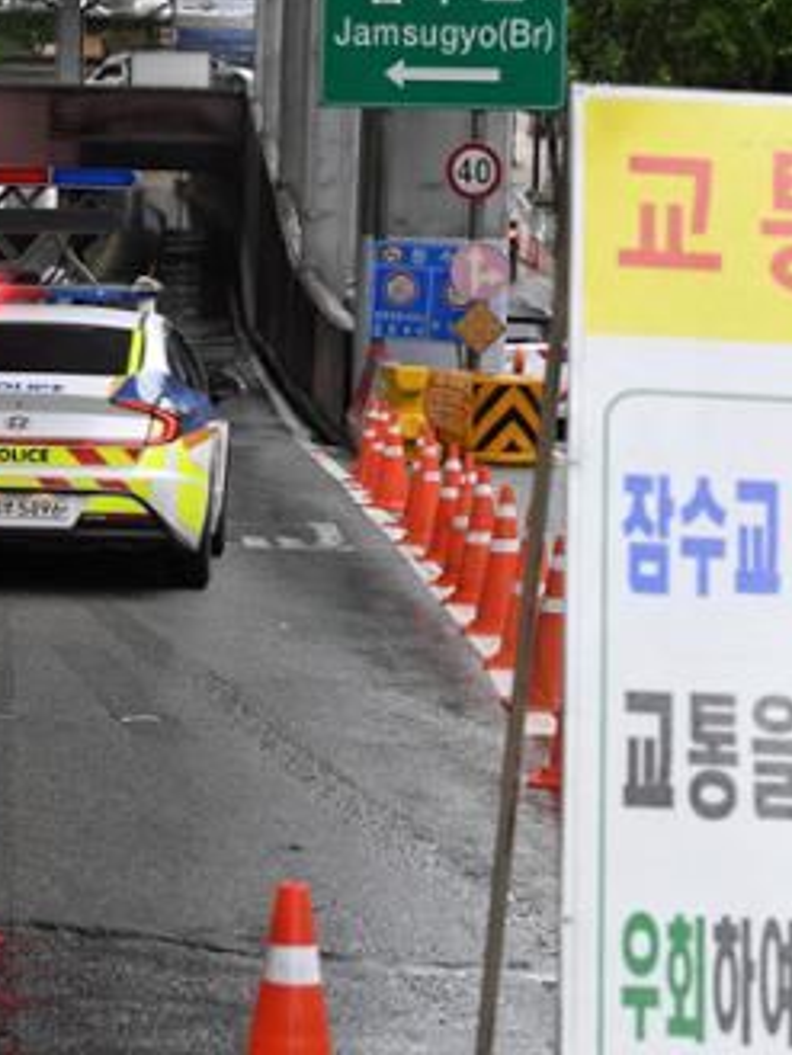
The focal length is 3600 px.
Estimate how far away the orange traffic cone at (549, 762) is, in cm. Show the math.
Opposite edges: (556, 713), (552, 796)
Real size ≈ 27.9 cm
Apparent size = √((556 − 552)² + (796 − 713)²) = 83 px
Depth = focal length × real size / apparent size = 3600 × 27.9 / 83 = 1210.1 cm
